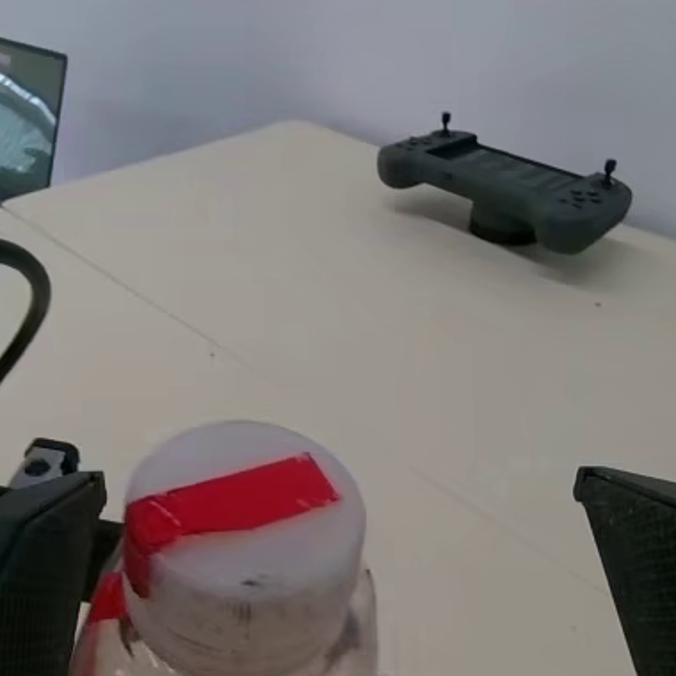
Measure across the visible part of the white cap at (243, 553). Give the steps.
Physical size ≈ 2.9 cm
Opposite edges: (156, 552), (360, 556)
Size in pixels = sqrt((360 - 156)^2 + (556 - 552)^2) = 204 px
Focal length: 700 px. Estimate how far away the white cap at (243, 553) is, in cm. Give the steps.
Distance = focal length * physical size / size in pixels = 700 * 2.9 / 204 = 10.0 cm
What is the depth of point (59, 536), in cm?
8.5
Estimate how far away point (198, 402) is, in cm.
41.4
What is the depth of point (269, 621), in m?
0.10
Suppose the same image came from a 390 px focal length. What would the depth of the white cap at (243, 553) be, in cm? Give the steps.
Distance = focal length * physical size / size in pixels = 390 * 2.9 / 204 = 5.5 cm
